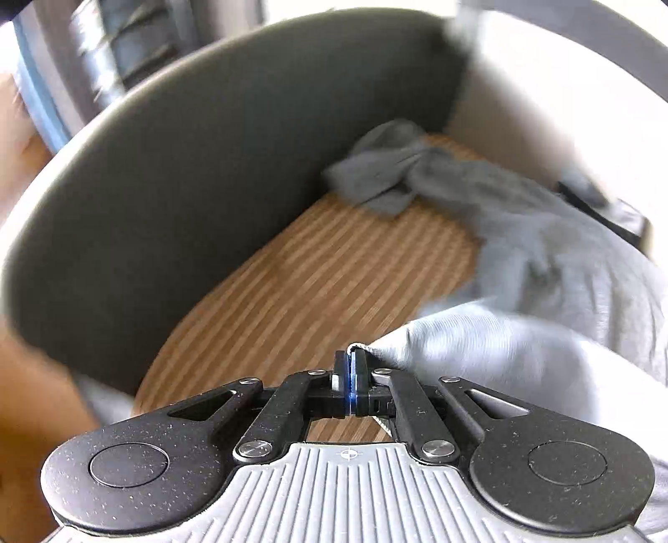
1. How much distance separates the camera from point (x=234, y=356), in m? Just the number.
0.319
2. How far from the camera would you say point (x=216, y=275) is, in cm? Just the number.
35.8
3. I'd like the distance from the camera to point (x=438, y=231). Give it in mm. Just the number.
406
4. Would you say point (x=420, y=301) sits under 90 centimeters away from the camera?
yes
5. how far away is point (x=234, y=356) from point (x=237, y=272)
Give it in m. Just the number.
0.110
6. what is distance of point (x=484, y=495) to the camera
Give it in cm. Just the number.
4.3
